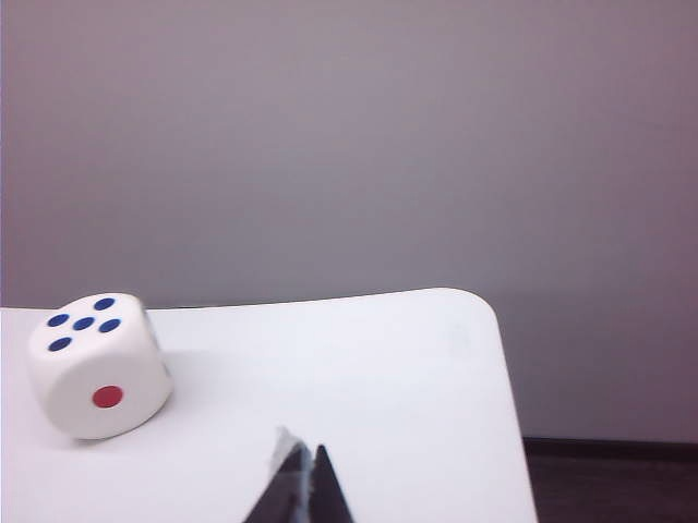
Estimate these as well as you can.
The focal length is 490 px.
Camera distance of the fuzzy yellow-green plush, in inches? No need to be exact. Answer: fuzzy yellow-green plush not found
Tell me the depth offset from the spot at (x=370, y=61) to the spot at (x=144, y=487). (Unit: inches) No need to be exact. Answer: -14 inches
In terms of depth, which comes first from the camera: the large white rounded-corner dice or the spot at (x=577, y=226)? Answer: the large white rounded-corner dice
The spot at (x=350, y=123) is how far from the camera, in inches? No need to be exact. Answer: 29 inches
